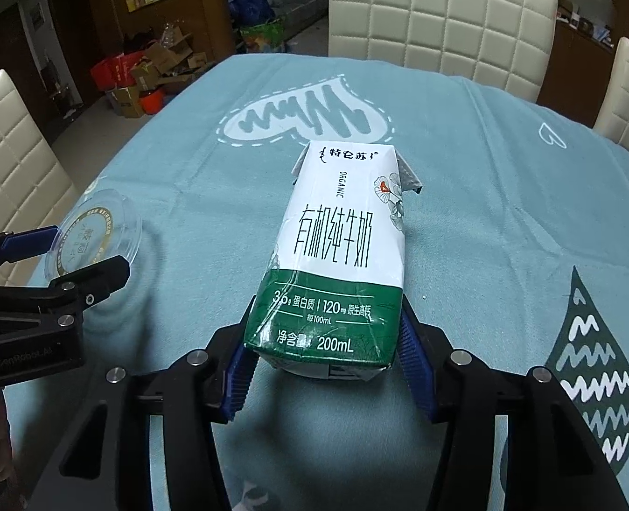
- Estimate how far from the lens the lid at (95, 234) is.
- It's roughly 14.0 cm from the lens.
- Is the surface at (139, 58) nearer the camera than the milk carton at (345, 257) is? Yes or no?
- no
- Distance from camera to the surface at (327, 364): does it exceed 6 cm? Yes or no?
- yes
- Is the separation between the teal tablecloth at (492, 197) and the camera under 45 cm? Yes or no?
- yes
